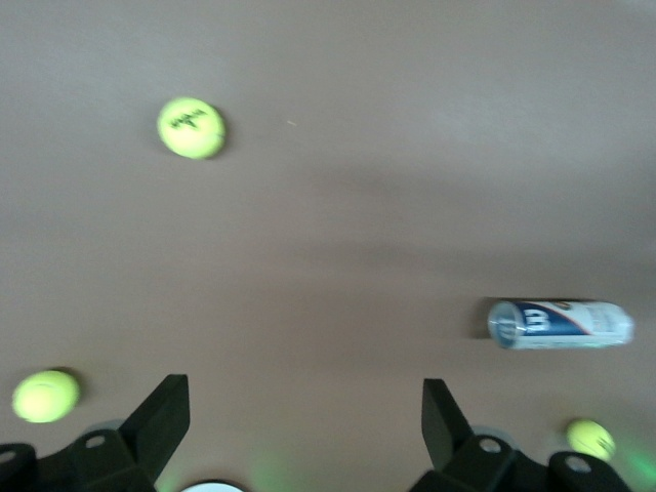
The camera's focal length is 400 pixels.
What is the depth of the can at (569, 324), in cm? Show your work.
Physical size ≈ 22.7 cm
Endpoints: (488, 324), (632, 324)
Size in the image = 632 - 488 = 144 px
Distance from the camera = focal length * physical size / size in the image = 400 * 22.7 / 144 = 63.1 cm
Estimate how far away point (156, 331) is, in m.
0.576
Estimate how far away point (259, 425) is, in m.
0.653
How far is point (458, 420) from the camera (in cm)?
12.0
